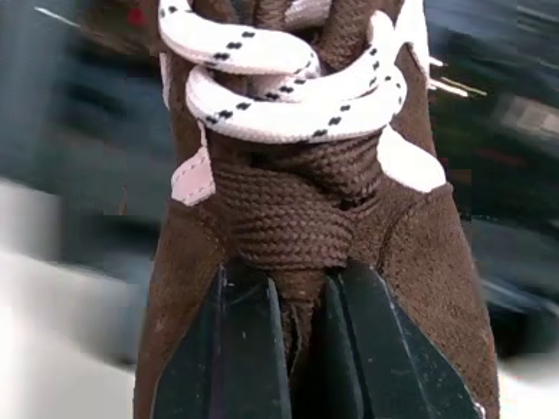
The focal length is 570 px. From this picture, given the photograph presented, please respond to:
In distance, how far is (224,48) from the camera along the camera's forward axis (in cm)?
7.7

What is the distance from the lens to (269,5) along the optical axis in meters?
0.083

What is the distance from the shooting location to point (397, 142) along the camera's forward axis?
0.104 metres

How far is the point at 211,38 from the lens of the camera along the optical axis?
78 mm

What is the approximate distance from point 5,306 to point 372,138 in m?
0.373

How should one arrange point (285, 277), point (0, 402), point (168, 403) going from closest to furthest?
1. point (168, 403)
2. point (285, 277)
3. point (0, 402)

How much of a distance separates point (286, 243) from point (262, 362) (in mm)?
22

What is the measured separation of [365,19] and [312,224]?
0.031 metres

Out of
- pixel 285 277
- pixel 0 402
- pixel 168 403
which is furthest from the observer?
pixel 0 402

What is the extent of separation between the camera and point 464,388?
2.62 inches

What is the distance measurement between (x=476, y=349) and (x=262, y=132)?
0.064 meters

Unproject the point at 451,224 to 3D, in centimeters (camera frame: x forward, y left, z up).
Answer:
(11.6, -3.4, -0.3)

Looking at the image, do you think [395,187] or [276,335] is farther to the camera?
[395,187]

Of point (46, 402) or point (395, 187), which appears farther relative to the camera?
point (46, 402)

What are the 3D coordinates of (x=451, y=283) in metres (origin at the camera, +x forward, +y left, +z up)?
(0.111, -0.033, -0.014)

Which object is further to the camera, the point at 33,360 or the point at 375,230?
the point at 33,360

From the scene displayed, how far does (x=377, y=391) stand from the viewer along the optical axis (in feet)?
0.208

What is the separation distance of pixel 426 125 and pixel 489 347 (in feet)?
0.162

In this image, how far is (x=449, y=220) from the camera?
4.52 inches

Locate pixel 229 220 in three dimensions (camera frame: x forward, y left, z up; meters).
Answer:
(0.085, 0.008, -0.002)

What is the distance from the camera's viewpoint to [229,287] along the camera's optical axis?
77 millimetres

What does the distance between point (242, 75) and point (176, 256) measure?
0.122 feet

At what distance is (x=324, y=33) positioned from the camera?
8.5cm
